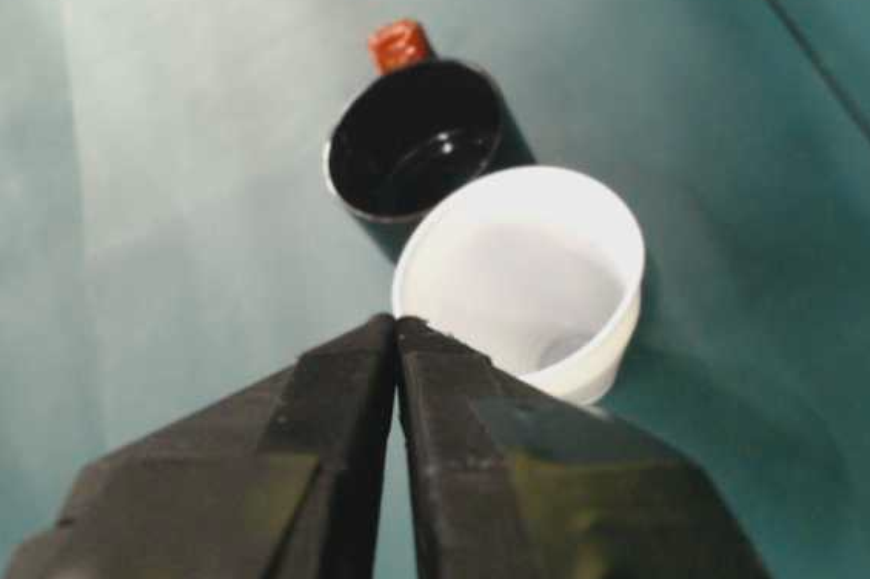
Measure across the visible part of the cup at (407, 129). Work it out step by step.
True size ≈ 7.1 cm
Endpoints: (328, 187), (485, 74)
Size in pixels = √((485 − 328)² + (187 − 74)²) = 193 px
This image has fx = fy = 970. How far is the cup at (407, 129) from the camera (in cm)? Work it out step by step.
Distance = focal length × true size ÷ size in pixels = 970 × 7.1 ÷ 193 = 35.7 cm
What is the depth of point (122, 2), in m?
0.570
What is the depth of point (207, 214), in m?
0.466
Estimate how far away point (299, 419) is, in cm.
8.1
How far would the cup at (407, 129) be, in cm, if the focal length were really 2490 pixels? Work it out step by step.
Distance = focal length × true size ÷ size in pixels = 2490 × 7.1 ÷ 193 = 91.6 cm
